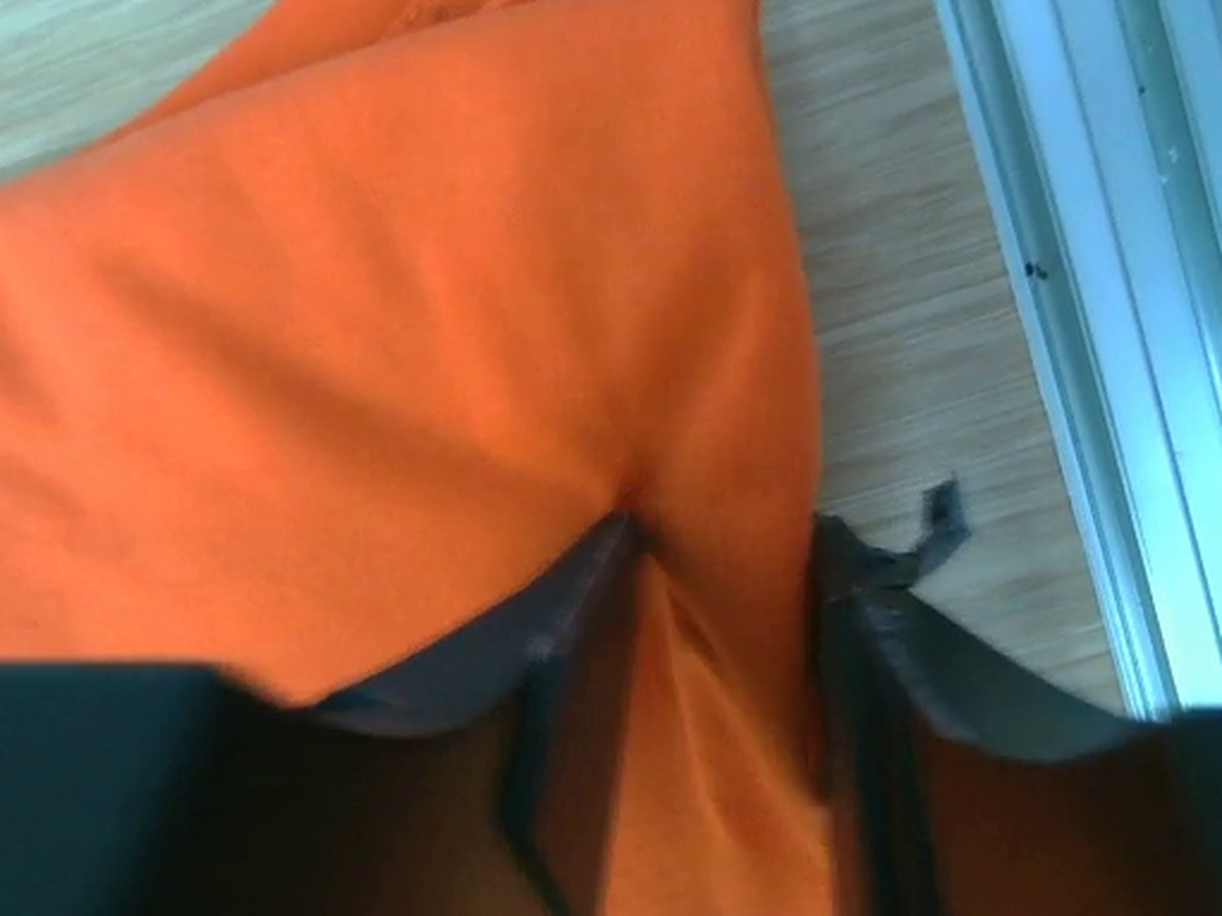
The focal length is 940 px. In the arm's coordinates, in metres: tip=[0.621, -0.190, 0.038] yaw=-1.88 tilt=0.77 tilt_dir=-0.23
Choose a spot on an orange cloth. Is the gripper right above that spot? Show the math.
Orange cloth: pixel (400, 257)
Where the gripper would land: (717, 535)
Gap right in the picture: about -0.048 m
Gap up in the picture: about 0.043 m
Picture right, in the arm's axes = (cos(yaw), sin(yaw)) = (cos(-1.88), sin(-1.88)) = (-0.304, -0.953)
Picture up, in the arm's axes = (-sin(yaw), cos(yaw)) = (0.953, -0.304)
Move = gap right * picture right + gap up * picture up = -0.048 * (-0.304, -0.953) + 0.043 * (0.953, -0.304) = (0.056, 0.033) m
Goal = tip + move = (0.621, -0.190) + (0.056, 0.033) = (0.677, -0.157) m
Distance to move = sqrt(0.056^2 + 0.033^2) = 0.065 m
Lined up (within 0.02 m)? 0.065 >= 0.02, so no
